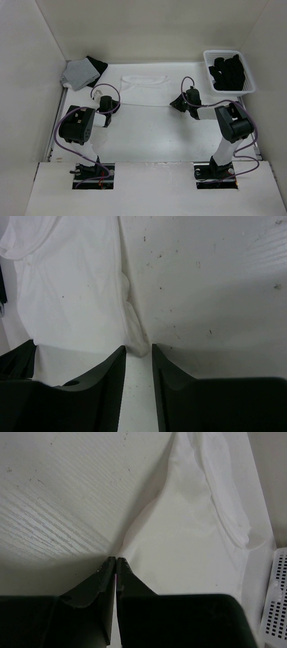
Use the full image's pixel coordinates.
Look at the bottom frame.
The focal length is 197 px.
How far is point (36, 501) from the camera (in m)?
0.112
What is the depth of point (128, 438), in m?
0.157
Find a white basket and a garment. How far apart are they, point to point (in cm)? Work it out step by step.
White basket: pixel (276, 593), depth ≈ 54.8 cm
Garment: pixel (191, 532), depth ≈ 23.6 cm
Gap across the image ≈ 38.8 cm
Depth gap = 54.8 - 23.6 = 31.2 cm
Distance = √(gap across the image² + depth gap²) = √(38.8² + 31.2²) = 49.8 cm
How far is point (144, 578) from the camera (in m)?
0.183
